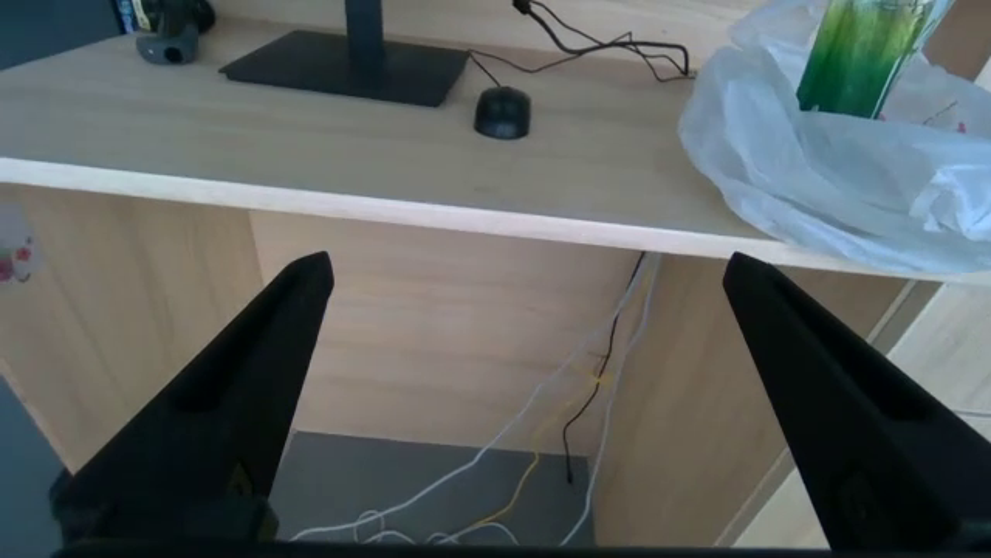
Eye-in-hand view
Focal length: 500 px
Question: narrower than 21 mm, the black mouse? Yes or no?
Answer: No.

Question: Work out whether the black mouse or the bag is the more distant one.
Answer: The black mouse.

